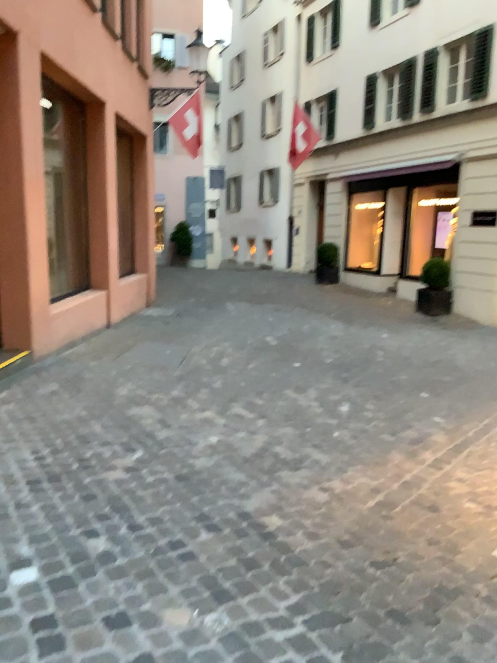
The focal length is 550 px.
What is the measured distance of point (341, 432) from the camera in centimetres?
441

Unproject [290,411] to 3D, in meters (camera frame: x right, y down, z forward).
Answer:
(0.37, 0.77, 4.83)

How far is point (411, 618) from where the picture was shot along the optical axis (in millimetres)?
2025

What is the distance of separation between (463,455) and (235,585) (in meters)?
2.57

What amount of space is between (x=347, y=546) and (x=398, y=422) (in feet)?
8.09

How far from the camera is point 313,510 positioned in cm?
292

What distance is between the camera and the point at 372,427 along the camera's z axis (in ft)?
15.2

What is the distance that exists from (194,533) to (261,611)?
1.94 feet

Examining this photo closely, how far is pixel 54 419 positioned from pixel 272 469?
158cm

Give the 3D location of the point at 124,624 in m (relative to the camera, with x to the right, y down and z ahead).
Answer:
(-0.41, 0.99, 1.82)

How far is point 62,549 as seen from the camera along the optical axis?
2250 mm

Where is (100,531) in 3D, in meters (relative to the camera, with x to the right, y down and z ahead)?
(-0.64, 0.91, 2.42)

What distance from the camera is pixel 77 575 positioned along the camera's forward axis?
2080mm

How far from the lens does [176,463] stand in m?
3.30

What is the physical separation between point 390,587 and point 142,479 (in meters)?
1.41

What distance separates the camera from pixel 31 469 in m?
3.02

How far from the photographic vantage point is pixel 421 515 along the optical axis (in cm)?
301
